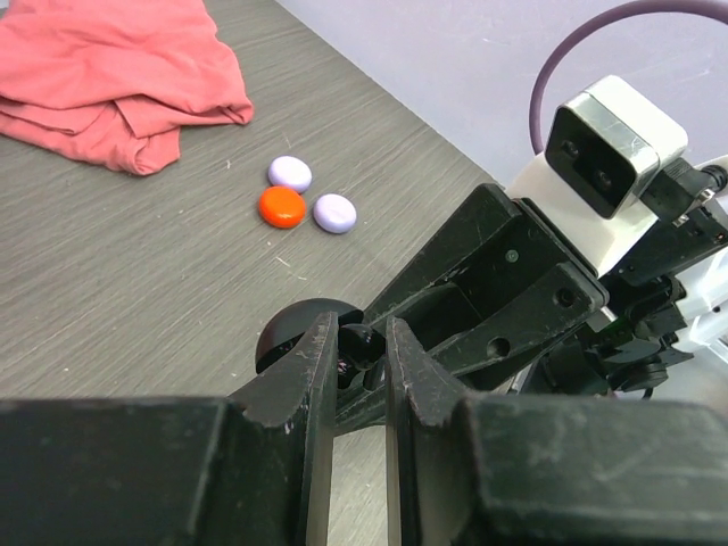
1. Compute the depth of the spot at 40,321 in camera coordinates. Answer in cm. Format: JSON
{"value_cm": 33.8}
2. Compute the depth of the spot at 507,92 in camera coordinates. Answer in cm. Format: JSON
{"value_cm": 64.4}
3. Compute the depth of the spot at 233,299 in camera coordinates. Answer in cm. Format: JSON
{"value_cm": 41.0}
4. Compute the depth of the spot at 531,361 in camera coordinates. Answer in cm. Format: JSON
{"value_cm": 19.5}
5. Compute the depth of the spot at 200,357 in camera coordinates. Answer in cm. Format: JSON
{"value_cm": 36.9}
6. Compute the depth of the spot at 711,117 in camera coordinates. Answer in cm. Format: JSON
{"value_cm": 52.9}
